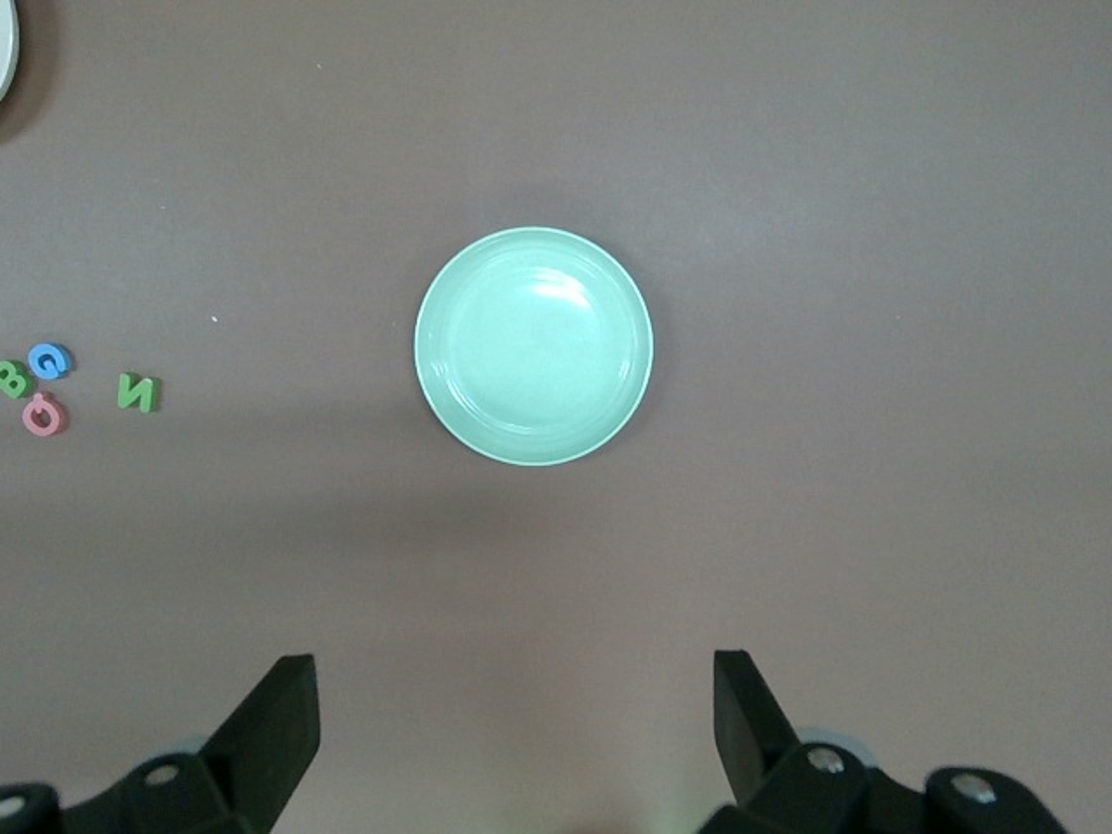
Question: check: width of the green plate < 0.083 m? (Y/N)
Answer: N

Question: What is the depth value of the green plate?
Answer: 0.578 m

